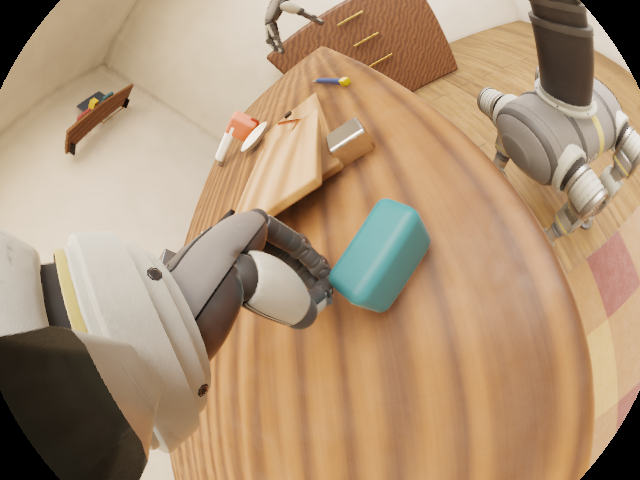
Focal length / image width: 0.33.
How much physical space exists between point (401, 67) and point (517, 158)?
1.424 meters

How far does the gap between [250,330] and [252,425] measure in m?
0.123

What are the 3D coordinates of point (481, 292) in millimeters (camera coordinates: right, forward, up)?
(106, 109, -35)

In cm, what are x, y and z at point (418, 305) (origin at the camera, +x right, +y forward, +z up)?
(7.0, 13.6, -4.7)

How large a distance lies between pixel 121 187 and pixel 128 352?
1.877 m

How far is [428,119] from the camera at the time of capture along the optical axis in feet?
0.636

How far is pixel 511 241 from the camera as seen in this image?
0.105 metres

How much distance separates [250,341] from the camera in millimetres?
231

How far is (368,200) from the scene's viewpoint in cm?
20.5

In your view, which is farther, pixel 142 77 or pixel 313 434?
pixel 142 77

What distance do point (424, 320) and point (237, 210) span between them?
278 mm

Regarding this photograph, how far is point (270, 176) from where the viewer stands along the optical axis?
0.278m

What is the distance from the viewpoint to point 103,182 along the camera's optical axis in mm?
952

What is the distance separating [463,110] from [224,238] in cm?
161.2

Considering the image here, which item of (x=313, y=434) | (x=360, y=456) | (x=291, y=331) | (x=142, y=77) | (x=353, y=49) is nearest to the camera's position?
(x=360, y=456)

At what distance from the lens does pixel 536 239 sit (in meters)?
0.092

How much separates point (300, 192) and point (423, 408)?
0.690 ft

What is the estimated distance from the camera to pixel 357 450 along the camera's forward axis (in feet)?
0.345

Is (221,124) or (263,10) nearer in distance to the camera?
(263,10)

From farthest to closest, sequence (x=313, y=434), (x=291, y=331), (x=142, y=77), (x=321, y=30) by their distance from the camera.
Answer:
(x=142, y=77), (x=321, y=30), (x=291, y=331), (x=313, y=434)

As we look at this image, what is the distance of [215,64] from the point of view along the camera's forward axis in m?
1.479

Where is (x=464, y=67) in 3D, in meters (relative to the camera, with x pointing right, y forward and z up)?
(1.255, 1.107, 1.498)

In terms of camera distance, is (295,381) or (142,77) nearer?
(295,381)
